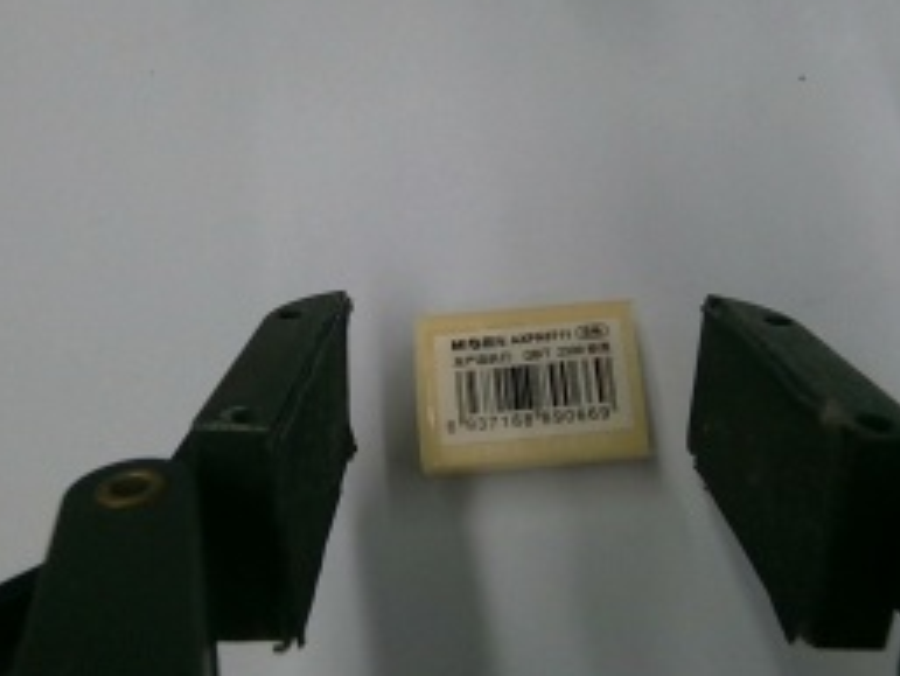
the cream eraser located at column 527, row 373 longest dimension: 0.031 metres
depth of the cream eraser located at column 527, row 373: 0.110 metres
true width of the cream eraser located at column 527, row 373: 0.022 metres
